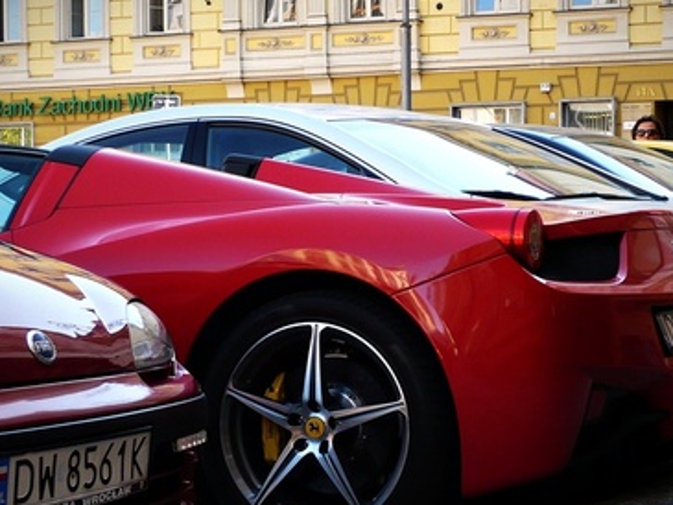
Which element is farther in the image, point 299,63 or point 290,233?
point 299,63

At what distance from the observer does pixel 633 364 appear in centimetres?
521

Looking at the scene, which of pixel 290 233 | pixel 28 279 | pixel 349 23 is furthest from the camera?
pixel 349 23

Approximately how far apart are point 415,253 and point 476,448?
0.58 meters

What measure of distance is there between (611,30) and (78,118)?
1076 centimetres

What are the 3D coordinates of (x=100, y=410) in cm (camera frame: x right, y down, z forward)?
(-52, 35, 405)

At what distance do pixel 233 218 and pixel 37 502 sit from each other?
1.84 m

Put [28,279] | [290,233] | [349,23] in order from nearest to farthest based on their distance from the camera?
1. [28,279]
2. [290,233]
3. [349,23]

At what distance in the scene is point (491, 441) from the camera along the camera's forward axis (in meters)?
5.06

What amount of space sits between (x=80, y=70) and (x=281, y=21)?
14.3 ft

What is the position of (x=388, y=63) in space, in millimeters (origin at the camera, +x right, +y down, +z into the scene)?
(947, -3466, 33412)

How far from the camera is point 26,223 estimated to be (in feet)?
19.4

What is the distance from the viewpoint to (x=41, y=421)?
12.7ft

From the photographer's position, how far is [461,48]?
33.0 meters

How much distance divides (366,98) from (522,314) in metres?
28.6

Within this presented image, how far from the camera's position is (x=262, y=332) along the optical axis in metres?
5.36

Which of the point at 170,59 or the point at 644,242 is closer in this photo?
the point at 644,242

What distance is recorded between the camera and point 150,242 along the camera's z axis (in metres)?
5.64

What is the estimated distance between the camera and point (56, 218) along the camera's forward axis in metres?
5.87

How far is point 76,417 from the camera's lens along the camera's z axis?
3.96 meters

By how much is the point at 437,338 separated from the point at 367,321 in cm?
22

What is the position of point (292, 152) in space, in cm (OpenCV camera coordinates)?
(-16, -36, 653)

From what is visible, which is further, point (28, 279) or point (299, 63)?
point (299, 63)
